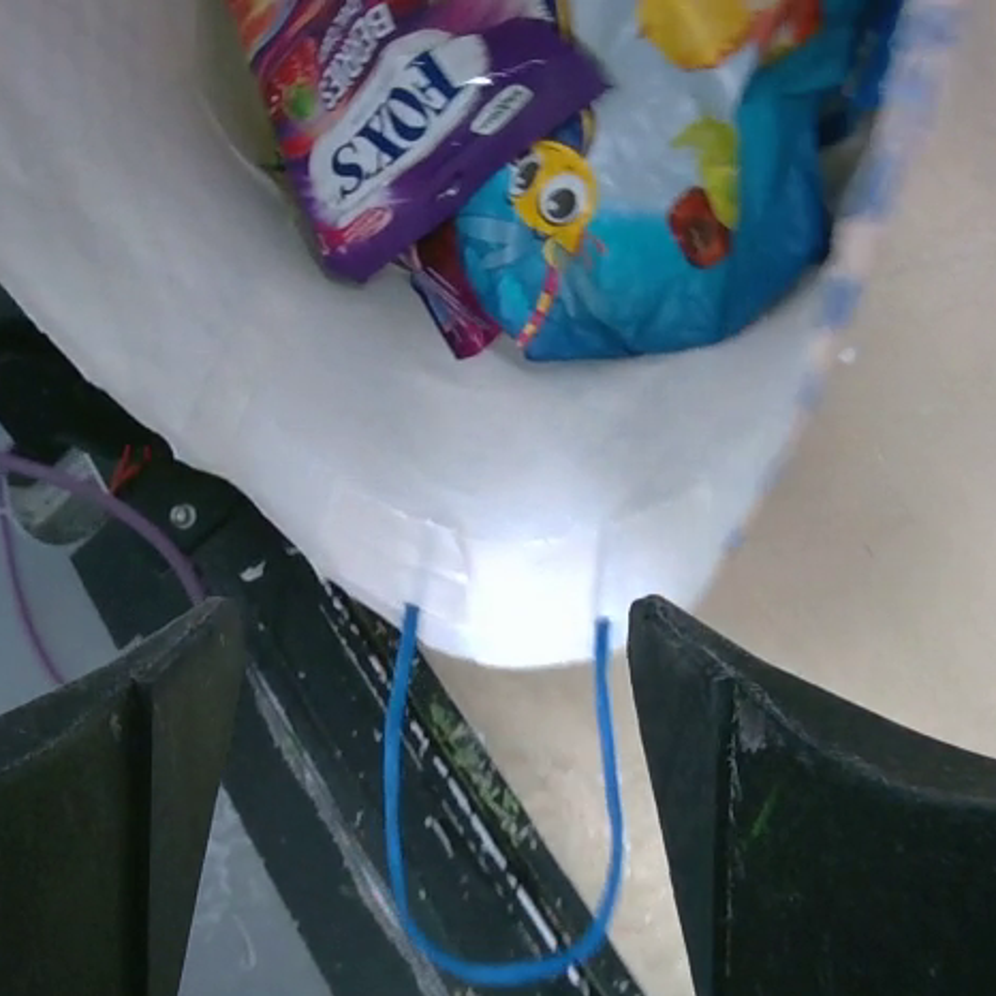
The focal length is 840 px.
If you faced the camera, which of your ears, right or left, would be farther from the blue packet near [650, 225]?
Right.
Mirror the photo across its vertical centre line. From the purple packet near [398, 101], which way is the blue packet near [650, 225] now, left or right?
Left.
